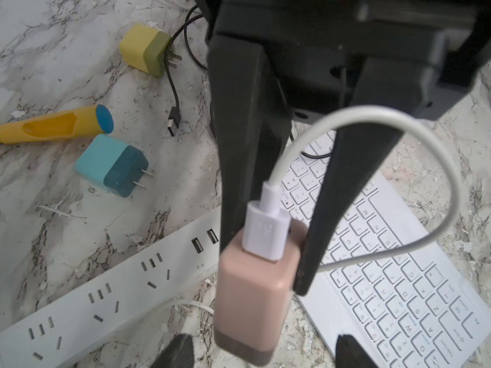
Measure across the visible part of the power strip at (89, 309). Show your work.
Actual span ≈ 4.3 cm
Edge pixels: (77, 288), (107, 340)
Span in pixels = √((107 − 77)² + (340 − 288)²) = 60 px
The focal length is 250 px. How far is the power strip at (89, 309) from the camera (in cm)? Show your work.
Distance = focal length × actual span / span in pixels = 250 × 4.3 / 60 = 17.9 cm
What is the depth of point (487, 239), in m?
0.26
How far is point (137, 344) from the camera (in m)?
0.20
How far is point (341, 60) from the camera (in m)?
0.07
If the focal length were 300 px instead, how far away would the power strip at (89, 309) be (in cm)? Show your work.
Distance = focal length × actual span / span in pixels = 300 × 4.3 / 60 = 21.5 cm
